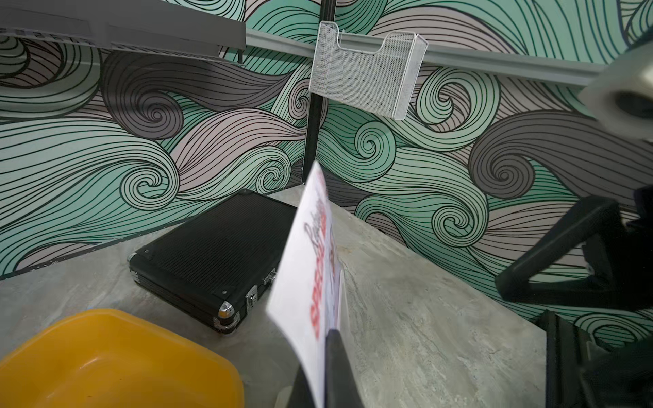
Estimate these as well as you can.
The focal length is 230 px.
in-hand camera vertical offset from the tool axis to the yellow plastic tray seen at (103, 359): 21.0 cm down.
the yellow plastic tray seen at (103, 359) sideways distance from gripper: 28.5 cm left.
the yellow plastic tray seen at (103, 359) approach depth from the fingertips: 12.0 cm.
